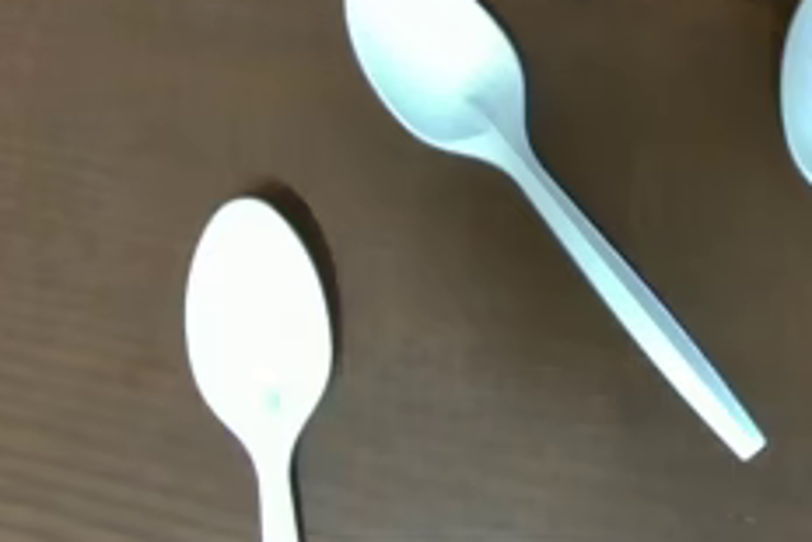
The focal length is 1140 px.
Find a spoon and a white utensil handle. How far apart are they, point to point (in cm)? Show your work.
Spoon: pixel (439, 64), depth ≈ 31.0 cm
White utensil handle: pixel (649, 326), depth ≈ 30.6 cm
Gap across the image ≈ 9.1 cm
Depth gap = 31.0 - 30.6 = 0.4 cm
Total distance = sqrt(gap across the image^2 + depth gap^2) = sqrt(9.1^2 + 0.4^2) = 9.1 cm
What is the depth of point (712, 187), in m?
0.31
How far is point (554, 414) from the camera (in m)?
0.30
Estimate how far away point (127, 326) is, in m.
0.31
